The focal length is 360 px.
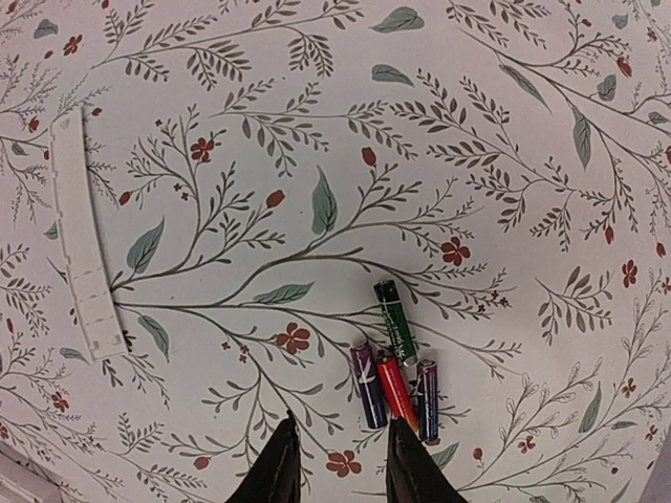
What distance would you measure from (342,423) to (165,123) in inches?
7.25

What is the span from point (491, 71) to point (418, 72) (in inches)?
1.76

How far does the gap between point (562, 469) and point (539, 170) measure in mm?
191

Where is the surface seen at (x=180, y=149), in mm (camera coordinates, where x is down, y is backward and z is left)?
(-52, -170, 81)

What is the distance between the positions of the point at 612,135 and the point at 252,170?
0.223 meters

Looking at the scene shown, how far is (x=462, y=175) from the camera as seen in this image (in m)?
0.173

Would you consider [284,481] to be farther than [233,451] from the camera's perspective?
No

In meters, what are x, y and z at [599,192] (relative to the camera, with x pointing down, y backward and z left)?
(-0.034, -0.175, -0.159)

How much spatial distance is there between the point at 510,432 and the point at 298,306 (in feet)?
0.462

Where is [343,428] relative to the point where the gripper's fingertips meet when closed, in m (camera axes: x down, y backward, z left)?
(0.040, -0.075, -0.002)

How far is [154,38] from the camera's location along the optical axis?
17.1 cm

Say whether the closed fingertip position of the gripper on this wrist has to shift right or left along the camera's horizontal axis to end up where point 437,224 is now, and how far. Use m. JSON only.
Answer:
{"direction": "right", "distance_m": 0.048}

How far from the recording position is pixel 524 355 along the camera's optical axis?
0.171m

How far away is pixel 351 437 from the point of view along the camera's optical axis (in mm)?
168

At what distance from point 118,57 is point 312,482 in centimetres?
27.4

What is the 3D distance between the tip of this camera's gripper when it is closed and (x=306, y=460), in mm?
97

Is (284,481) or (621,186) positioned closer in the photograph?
(284,481)

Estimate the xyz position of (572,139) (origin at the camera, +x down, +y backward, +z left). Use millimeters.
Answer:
(-65, -175, -141)

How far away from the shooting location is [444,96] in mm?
173

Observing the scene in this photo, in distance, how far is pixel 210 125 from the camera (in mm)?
170

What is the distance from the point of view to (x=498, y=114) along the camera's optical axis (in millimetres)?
174

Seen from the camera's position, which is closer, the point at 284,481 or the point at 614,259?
the point at 284,481

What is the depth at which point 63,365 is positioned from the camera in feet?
0.542

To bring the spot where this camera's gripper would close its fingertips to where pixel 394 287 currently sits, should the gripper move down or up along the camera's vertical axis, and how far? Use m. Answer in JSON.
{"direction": "up", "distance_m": 0.035}

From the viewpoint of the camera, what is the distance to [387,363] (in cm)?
16.2
